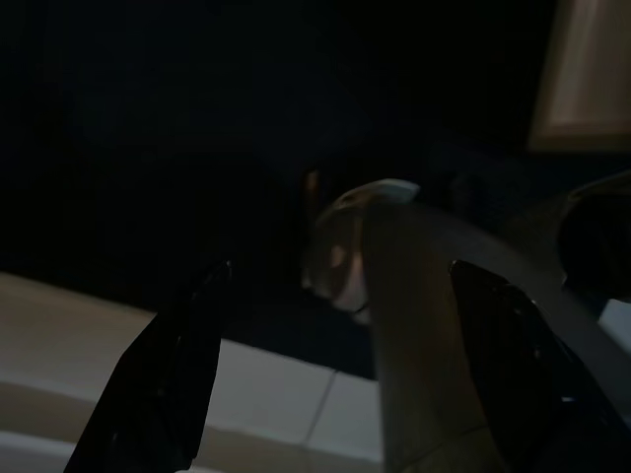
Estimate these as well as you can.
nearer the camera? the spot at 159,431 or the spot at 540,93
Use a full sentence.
Comparing the spot at 159,431 with the spot at 540,93, the nearer to the camera is the spot at 159,431.
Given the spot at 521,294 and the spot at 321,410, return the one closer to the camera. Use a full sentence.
Between the spot at 521,294 and the spot at 321,410, the one more in the foreground is the spot at 521,294.
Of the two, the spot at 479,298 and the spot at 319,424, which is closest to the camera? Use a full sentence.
Of the spot at 479,298 and the spot at 319,424, the lower depth value goes to the spot at 479,298.
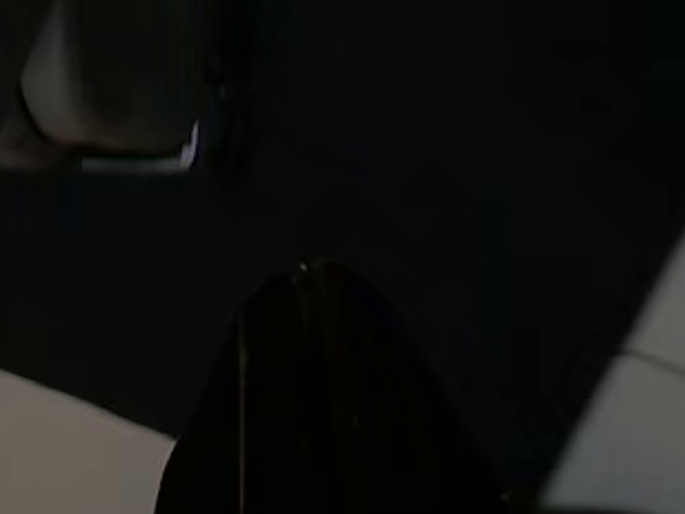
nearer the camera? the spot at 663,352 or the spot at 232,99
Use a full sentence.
Comparing the spot at 663,352 with the spot at 232,99, the nearer to the camera is the spot at 232,99.
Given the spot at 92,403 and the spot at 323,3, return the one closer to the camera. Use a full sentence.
Between the spot at 92,403 and the spot at 323,3, the one more in the foreground is the spot at 323,3.
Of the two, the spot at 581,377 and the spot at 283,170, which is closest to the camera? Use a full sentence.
Of the spot at 581,377 and the spot at 283,170, the lower depth value goes to the spot at 283,170.
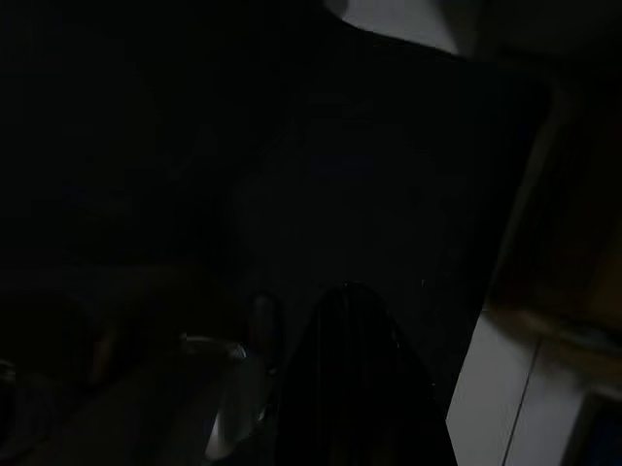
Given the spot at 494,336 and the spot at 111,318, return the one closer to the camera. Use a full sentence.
Between the spot at 494,336 and the spot at 111,318, the one more in the foreground is the spot at 494,336.
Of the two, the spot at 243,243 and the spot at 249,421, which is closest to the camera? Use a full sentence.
Of the spot at 243,243 and the spot at 249,421, the lower depth value goes to the spot at 249,421.
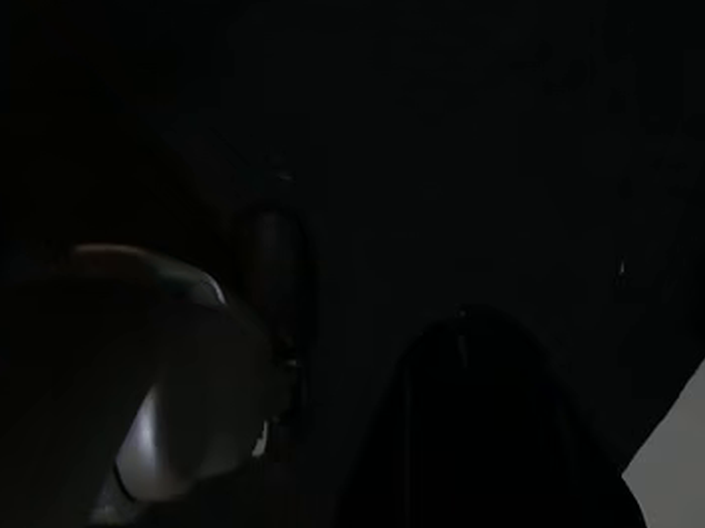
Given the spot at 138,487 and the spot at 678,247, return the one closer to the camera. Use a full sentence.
Between the spot at 138,487 and the spot at 678,247, the one more in the foreground is the spot at 138,487.
